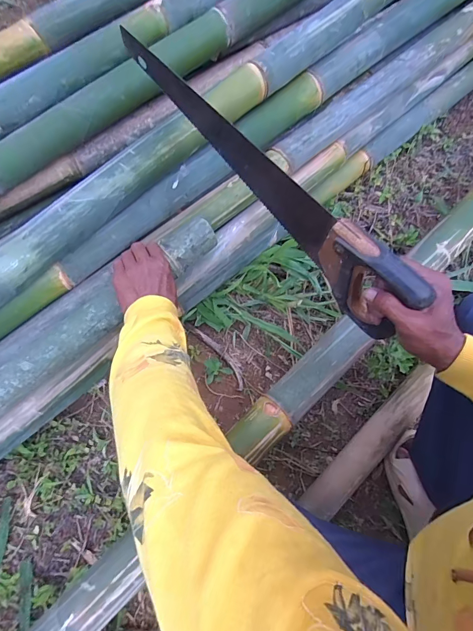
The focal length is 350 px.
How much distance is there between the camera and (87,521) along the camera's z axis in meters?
0.62

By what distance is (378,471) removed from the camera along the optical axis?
2.117ft

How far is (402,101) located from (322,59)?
22.8 centimetres

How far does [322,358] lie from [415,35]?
0.65m

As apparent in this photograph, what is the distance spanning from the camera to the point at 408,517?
610 mm

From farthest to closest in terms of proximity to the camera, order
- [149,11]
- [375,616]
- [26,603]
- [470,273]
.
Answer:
[470,273] > [149,11] > [26,603] > [375,616]

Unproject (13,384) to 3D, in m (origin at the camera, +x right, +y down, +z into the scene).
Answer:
(-0.292, 0.091, 0.460)

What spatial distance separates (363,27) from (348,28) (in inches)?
1.79

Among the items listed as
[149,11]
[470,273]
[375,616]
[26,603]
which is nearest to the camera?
[375,616]

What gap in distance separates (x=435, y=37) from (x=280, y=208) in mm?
561

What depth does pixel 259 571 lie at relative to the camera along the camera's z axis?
0.14m

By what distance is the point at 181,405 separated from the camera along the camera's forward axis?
0.25 meters

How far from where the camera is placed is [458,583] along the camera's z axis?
0.724 feet

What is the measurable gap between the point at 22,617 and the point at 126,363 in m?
0.55

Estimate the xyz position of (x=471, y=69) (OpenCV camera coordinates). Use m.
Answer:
(0.529, -0.555, 0.790)

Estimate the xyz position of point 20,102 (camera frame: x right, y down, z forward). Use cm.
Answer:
(-33.7, -33.2, 54.6)

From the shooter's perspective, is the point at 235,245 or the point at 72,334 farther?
the point at 235,245

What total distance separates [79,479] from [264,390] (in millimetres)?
374

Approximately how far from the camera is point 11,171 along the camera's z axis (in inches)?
22.53

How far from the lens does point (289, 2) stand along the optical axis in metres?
0.71

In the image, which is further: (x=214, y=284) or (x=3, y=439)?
(x=214, y=284)

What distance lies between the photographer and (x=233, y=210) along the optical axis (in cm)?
60.1

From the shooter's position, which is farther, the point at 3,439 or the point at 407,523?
the point at 407,523
